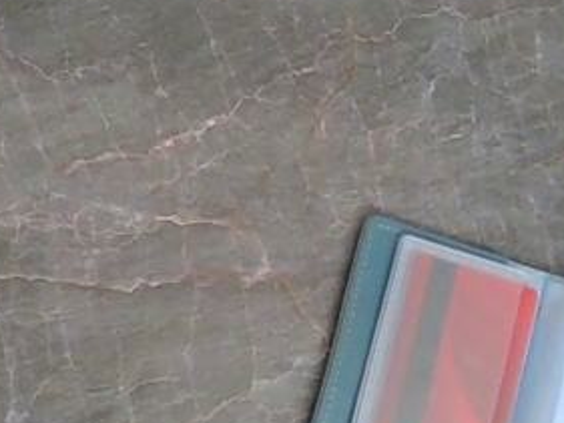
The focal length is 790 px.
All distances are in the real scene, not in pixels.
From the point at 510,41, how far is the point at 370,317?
0.12 meters

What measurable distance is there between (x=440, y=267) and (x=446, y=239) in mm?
11

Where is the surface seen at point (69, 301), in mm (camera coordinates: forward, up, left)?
(246, -29, 68)

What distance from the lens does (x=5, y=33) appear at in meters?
0.24

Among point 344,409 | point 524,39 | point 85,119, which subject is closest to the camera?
point 85,119

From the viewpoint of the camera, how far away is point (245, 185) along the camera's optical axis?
26.9 centimetres

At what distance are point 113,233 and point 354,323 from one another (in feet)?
0.29

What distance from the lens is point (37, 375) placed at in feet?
0.79

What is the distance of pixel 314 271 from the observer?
276 millimetres

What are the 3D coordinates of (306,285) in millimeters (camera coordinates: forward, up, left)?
(274, -26, -8)

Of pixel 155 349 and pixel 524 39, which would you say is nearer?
pixel 155 349

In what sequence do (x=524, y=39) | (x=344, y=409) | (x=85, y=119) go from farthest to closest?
(x=524, y=39) > (x=344, y=409) > (x=85, y=119)

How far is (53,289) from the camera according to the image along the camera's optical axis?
0.24 metres

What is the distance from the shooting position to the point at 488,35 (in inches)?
12.03

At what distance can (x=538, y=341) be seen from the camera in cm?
29.4

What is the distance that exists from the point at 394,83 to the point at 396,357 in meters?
0.10

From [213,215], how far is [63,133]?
0.06 meters

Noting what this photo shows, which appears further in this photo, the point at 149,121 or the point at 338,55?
the point at 338,55

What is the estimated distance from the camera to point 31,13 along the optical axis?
0.814 feet

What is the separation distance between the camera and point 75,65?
25.2cm

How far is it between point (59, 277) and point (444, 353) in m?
0.14

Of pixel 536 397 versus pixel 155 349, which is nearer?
pixel 155 349

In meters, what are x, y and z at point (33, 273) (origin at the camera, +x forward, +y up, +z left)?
(0.243, -0.020, 0.079)
